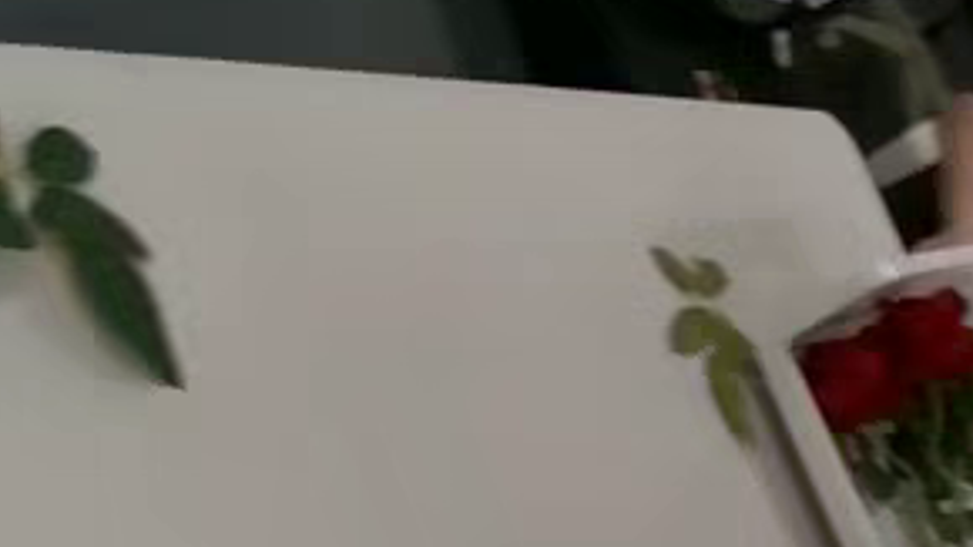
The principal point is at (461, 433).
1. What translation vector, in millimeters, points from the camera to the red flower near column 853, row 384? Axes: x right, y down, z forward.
(282, -36, 948)
